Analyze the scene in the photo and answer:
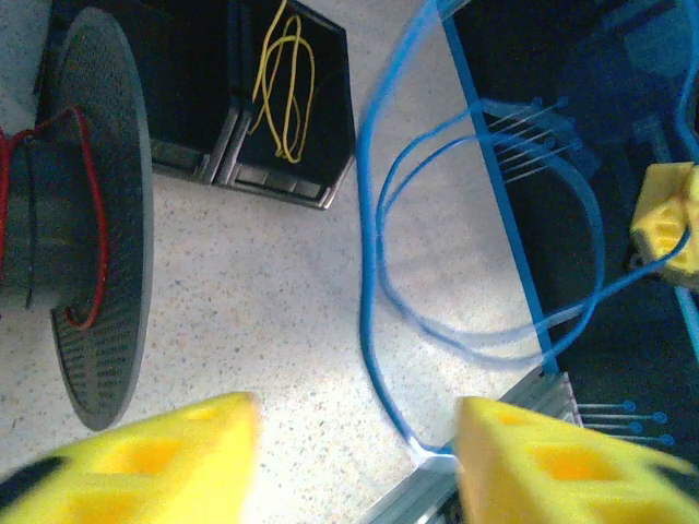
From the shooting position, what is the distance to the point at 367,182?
513 mm

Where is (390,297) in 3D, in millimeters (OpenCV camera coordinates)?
(48, 42, 501)

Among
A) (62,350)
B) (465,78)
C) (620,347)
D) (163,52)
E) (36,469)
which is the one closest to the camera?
(36,469)

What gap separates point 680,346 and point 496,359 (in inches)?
11.33

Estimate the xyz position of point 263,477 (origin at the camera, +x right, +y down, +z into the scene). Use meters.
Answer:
(-0.071, 0.179, 0.349)

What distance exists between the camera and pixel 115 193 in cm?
16.2

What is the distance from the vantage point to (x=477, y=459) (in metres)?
0.08

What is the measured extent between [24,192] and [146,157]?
0.207ft

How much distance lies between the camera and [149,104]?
13.86 inches

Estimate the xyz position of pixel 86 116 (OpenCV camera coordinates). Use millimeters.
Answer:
(-118, -65, 188)

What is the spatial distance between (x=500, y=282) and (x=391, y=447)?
0.35 meters

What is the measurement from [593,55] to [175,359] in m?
0.74

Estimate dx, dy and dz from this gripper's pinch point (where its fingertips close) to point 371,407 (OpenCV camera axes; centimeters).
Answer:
(2.2, 11.8, 35.0)

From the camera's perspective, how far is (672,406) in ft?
2.14

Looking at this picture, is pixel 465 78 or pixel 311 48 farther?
pixel 465 78

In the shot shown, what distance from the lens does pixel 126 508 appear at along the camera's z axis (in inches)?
2.38

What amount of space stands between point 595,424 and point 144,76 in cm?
82.7

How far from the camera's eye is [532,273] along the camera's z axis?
78.1 cm

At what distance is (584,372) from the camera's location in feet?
2.42

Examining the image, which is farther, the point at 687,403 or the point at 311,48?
the point at 687,403

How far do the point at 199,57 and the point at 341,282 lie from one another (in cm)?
25.1

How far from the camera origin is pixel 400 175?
57.0 centimetres

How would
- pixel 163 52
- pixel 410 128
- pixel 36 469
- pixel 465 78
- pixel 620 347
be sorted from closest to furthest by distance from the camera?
pixel 36 469, pixel 163 52, pixel 410 128, pixel 620 347, pixel 465 78

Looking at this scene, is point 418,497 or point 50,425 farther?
point 418,497

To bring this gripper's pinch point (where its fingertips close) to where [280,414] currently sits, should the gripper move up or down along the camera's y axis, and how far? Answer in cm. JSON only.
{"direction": "down", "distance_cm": 10.0}

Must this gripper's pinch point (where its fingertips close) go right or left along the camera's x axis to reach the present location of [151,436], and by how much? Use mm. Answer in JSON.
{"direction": "left", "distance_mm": 35}

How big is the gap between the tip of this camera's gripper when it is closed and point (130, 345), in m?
0.10
